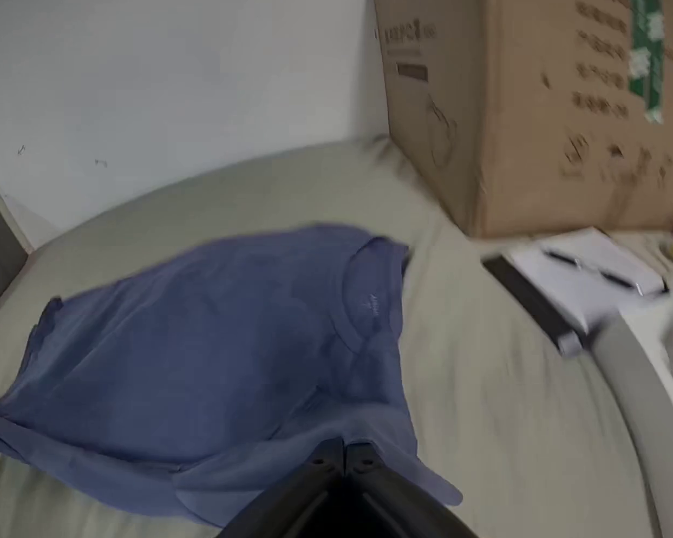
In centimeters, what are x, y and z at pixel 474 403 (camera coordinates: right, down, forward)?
(11.6, 10.9, 22.3)

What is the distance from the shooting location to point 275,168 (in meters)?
0.74

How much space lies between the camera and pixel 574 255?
0.33 meters

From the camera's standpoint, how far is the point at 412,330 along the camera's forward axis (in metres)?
0.29

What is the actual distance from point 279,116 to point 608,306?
877 mm

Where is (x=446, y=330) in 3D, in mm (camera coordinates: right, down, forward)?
(109, 59, 287)

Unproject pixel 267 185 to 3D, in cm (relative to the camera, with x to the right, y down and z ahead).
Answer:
(-14.9, -18.3, 65.0)

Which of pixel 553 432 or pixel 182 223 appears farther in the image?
pixel 182 223

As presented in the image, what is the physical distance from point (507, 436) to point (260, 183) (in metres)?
0.66

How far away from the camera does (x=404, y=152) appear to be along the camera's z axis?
712 mm

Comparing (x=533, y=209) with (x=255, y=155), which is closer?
(x=533, y=209)

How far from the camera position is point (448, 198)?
1.528ft

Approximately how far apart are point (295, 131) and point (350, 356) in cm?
77.4

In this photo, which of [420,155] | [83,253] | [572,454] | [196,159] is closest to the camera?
[572,454]

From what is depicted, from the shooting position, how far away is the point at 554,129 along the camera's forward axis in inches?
11.56

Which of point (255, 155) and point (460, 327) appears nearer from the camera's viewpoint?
point (460, 327)

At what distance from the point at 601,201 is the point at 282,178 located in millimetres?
618

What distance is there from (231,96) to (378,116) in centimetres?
42.5

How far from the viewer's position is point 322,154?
767 millimetres

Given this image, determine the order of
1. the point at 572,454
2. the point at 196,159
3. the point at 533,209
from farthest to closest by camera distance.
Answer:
the point at 196,159
the point at 533,209
the point at 572,454

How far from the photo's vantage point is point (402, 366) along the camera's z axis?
263 mm

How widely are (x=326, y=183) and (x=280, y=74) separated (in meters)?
0.43

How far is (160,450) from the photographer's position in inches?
8.39
